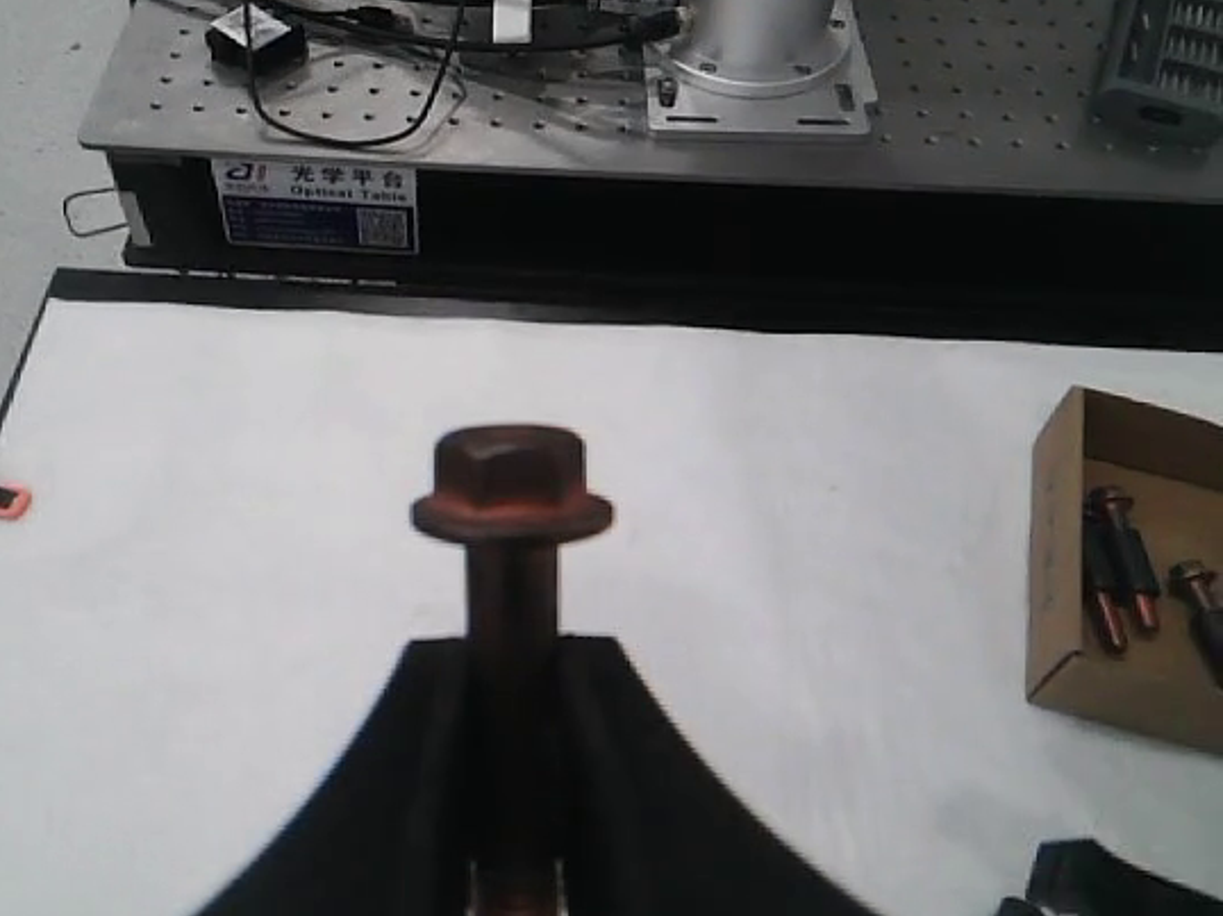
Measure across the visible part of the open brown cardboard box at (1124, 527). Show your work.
Real size ≈ 15.6 cm
Endpoints: (1124, 396), (1124, 730)
Size in the image = 730 − 396 = 334 px
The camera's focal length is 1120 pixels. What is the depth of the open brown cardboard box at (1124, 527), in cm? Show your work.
Distance = focal length × real size ÷ size in the image = 1120 × 15.6 ÷ 334 = 52.3 cm
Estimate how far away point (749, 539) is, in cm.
54.3
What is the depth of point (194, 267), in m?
0.693
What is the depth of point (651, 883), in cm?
7.2
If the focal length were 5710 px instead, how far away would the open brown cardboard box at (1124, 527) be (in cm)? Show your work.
Distance = focal length × real size ÷ size in the image = 5710 × 15.6 ÷ 334 = 266.7 cm
